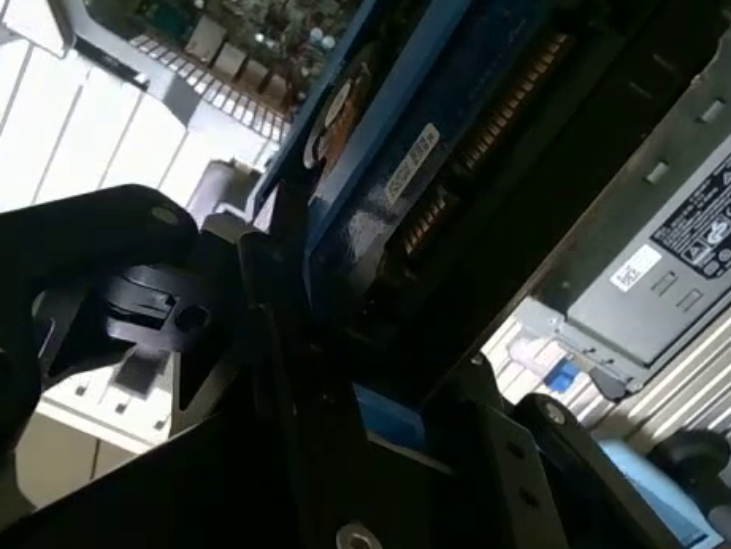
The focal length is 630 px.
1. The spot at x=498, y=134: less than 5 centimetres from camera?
no
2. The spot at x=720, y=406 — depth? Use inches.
24.4 inches
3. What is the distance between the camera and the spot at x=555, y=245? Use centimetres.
9.7 centimetres
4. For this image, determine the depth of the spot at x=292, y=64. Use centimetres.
41.7 centimetres
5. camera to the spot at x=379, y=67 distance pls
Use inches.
5.9 inches
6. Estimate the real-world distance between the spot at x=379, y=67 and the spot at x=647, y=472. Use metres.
0.574 metres
